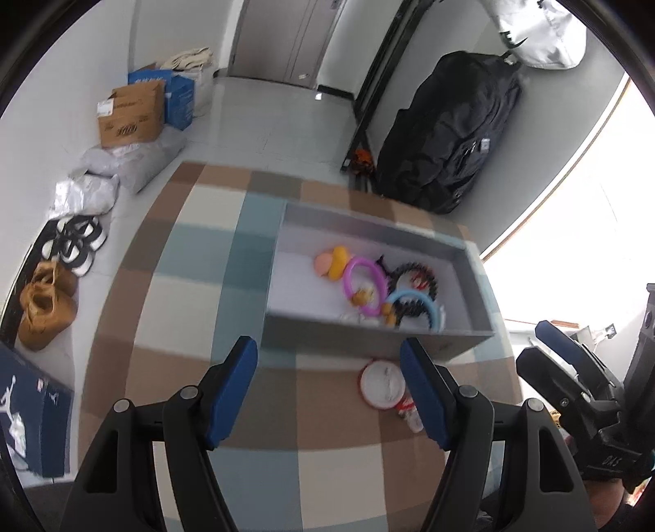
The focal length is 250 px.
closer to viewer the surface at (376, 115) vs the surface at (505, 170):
The surface at (505, 170).
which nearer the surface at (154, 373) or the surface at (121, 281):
The surface at (154, 373).
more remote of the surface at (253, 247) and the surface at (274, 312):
The surface at (253, 247).
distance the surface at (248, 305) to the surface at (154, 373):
0.09 metres.
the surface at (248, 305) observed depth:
0.19 metres.
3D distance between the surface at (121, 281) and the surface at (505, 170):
0.62 metres.
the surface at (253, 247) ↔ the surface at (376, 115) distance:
1.33 metres.
